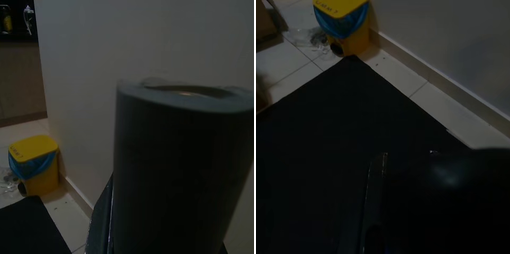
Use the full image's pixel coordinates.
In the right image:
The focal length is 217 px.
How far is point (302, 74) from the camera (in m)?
1.082
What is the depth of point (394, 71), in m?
1.105
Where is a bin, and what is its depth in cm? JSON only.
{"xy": [342, 24], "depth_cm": 95.8}
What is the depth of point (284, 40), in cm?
120.9
